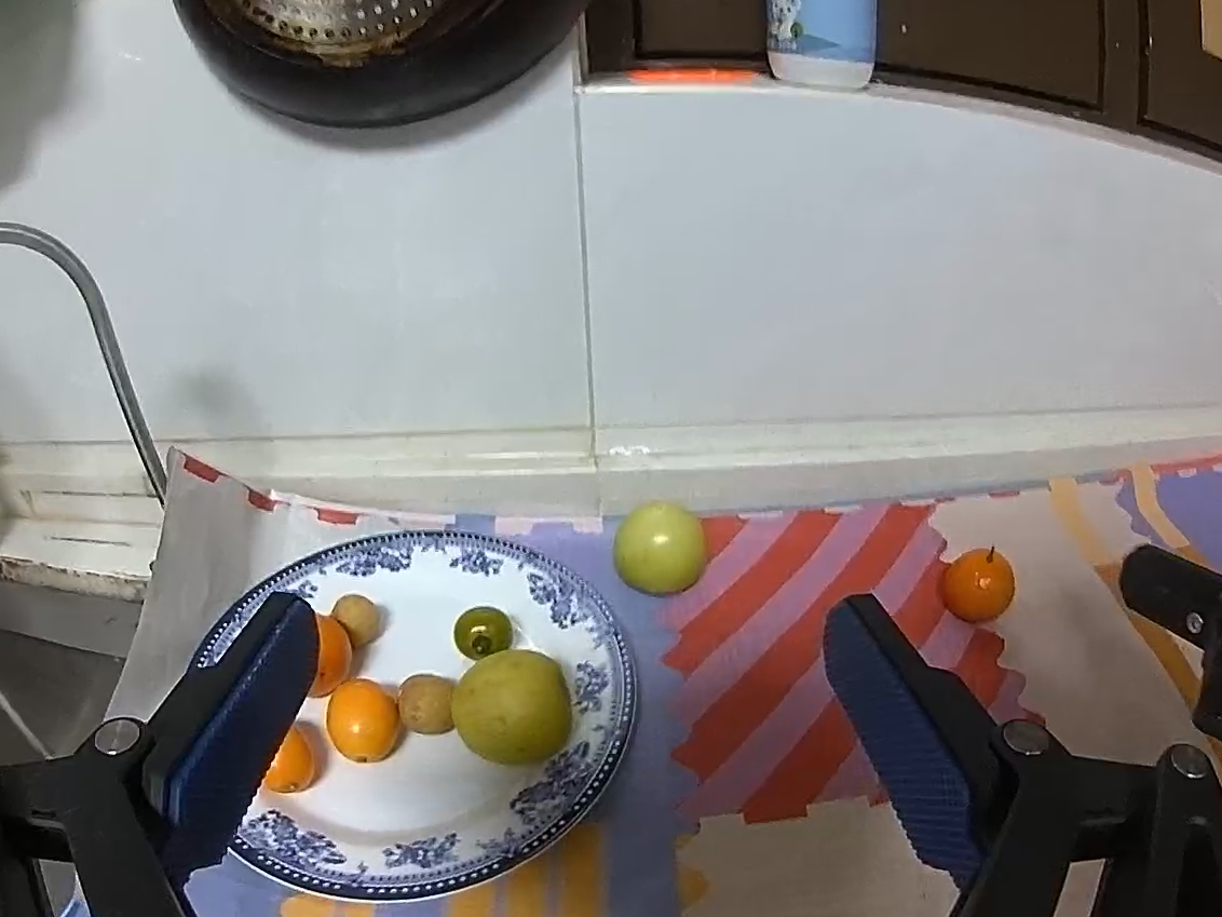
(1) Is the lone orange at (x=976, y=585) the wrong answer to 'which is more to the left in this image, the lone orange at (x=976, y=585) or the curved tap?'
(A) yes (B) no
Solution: A
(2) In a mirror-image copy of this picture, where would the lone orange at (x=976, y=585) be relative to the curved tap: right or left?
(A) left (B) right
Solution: A
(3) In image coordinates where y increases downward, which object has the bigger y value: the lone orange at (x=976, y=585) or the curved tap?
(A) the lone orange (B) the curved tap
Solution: A
